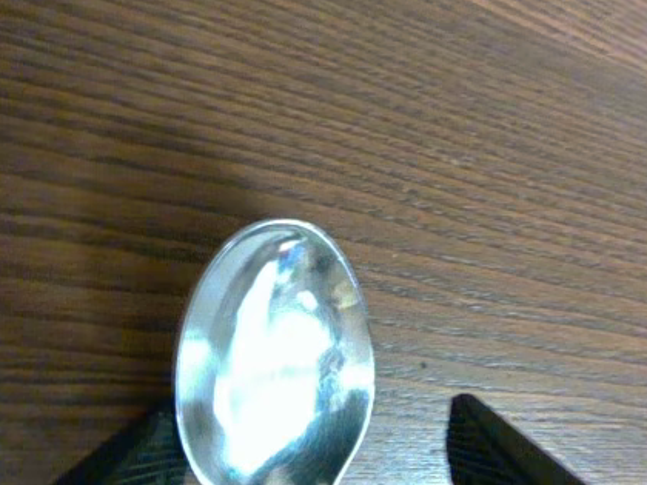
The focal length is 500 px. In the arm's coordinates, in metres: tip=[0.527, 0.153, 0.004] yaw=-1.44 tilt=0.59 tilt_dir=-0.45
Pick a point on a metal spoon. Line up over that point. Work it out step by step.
Metal spoon: pixel (276, 353)
Spot straight below the gripper: (312, 419)
Gap right in the picture ~ -0.007 m
Gap up in the picture ~ 0.014 m
Picture right, in the arm's axes = (cos(yaw), sin(yaw)) = (cos(-1.44), sin(-1.44)) = (0.130, -0.991)
Picture up, in the arm's axes = (-sin(yaw), cos(yaw)) = (0.991, 0.130)
Move = gap right * picture right + gap up * picture up = -0.007 * (0.130, -0.991) + 0.014 * (0.991, 0.130) = (0.013, 0.009) m
New position = tip + move = (0.527, 0.153) + (0.013, 0.009) = (0.540, 0.162) m
Distance to move = sqrt(0.013**2 + 0.009**2) = 0.016 m
Already lined up (within 0.02 m)? 0.016 < 0.02, so yes
